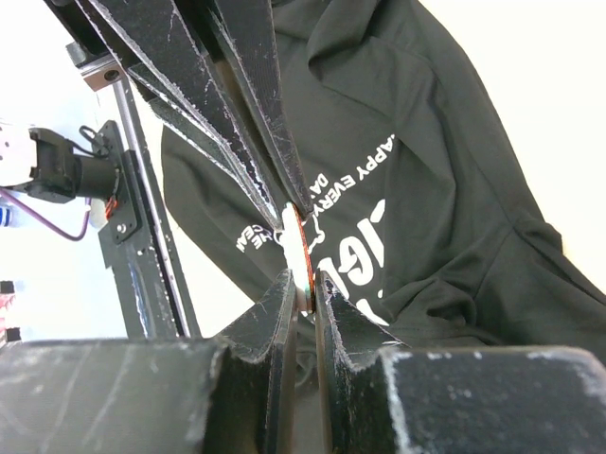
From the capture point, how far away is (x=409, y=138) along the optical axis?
0.308 m

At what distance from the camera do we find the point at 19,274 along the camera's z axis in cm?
81.1

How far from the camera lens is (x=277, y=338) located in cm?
8.7

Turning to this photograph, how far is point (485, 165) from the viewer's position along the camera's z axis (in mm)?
276

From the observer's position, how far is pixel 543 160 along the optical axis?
27.0cm

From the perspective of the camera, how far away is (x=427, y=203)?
307mm

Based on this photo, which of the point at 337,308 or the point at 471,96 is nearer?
the point at 337,308

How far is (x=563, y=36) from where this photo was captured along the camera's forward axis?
26.6 cm

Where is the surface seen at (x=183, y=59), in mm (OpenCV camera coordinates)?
(-36, -49, 103)

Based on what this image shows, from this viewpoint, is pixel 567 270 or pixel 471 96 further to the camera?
pixel 471 96

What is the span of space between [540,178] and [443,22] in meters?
0.157

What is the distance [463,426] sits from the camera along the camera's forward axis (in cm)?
3.1

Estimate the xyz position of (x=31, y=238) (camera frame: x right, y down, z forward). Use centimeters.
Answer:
(-59.5, 1.2, 78.5)

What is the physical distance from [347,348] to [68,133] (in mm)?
823

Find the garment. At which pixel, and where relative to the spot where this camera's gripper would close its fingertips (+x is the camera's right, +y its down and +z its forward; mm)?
(445, 189), offset (109, -53, 148)

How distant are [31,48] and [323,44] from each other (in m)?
0.627

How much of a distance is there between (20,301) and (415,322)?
2.978 ft

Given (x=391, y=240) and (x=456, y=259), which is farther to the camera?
(x=391, y=240)
